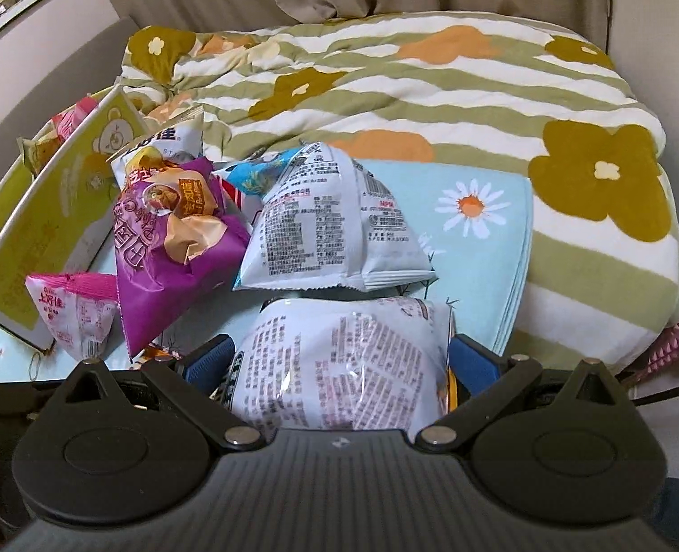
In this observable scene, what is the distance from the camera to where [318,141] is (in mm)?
603

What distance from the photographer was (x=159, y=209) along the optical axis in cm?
19.3

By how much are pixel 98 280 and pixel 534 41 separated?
103.4cm

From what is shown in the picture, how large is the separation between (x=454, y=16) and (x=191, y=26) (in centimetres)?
123.1

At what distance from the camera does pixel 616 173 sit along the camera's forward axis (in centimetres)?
37.7

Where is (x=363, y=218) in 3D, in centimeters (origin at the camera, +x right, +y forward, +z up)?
(1.3, 17.9, 3.1)

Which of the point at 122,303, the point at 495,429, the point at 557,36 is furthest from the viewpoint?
the point at 557,36

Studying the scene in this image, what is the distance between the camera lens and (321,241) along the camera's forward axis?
17.0cm

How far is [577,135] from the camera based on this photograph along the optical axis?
0.440 m

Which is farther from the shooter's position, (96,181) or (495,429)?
(96,181)

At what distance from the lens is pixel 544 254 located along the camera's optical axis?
1.248 feet

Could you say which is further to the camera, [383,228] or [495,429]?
[383,228]

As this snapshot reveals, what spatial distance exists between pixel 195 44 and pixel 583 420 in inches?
55.24

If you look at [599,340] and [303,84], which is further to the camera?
[303,84]

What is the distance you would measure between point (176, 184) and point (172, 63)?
45.08 inches

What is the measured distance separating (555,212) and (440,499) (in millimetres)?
472

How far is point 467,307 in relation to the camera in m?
0.189

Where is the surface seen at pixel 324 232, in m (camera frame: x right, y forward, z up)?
(-0.008, 0.171, 0.022)

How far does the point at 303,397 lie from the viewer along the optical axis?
0.331 feet

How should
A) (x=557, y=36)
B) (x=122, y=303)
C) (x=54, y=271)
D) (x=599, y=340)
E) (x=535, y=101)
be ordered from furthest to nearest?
(x=557, y=36) > (x=535, y=101) > (x=599, y=340) > (x=54, y=271) > (x=122, y=303)

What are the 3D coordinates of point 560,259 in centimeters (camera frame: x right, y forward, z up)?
(28.9, 37.0, 1.9)

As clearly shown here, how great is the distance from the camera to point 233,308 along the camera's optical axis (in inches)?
8.92

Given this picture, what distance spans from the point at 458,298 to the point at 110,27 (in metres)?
1.880
